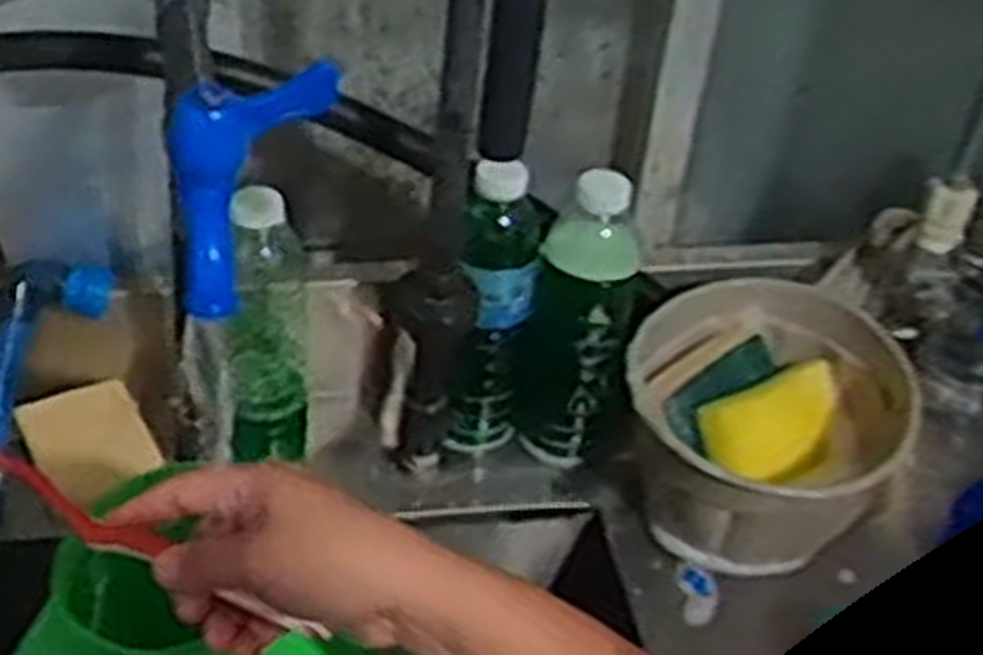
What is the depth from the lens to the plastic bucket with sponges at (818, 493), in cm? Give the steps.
Edges: (770, 277), (770, 576)
Actual size across the line of sight ≈ 19.3 cm
Size in the image = 576 − 277 = 299 px
Focal length ≈ 1390 px
Distance = focal length × actual size / size in the image = 1390 × 19.3 / 299 = 89.7 cm
